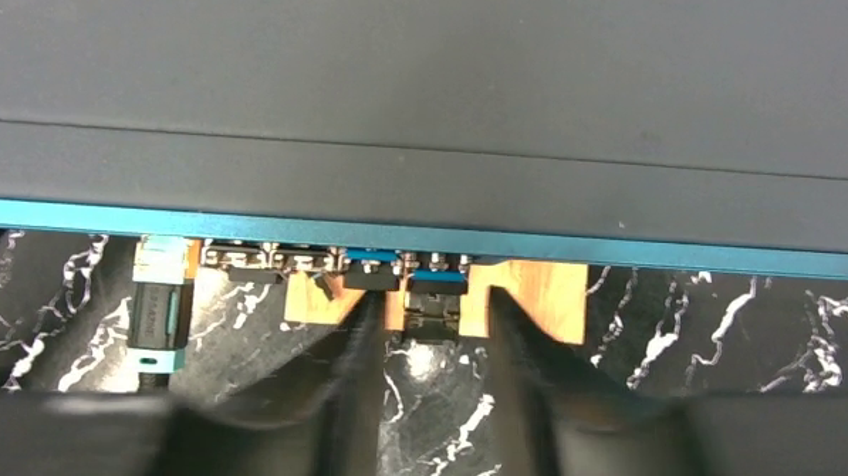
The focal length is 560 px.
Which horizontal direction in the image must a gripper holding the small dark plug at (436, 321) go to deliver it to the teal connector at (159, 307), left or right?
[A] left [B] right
A

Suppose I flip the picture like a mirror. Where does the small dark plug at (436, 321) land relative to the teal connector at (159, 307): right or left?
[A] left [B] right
A

